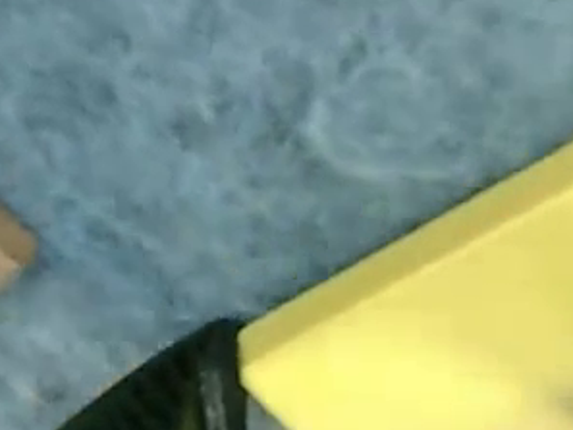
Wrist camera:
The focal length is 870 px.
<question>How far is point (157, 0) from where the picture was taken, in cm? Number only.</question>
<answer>9</answer>
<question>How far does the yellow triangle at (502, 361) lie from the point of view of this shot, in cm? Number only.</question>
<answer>11</answer>
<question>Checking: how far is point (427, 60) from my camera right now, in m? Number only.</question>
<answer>0.10</answer>
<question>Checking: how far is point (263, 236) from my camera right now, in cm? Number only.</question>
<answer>11</answer>
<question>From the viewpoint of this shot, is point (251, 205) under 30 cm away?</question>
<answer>yep</answer>
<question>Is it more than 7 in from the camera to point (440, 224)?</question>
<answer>nope</answer>
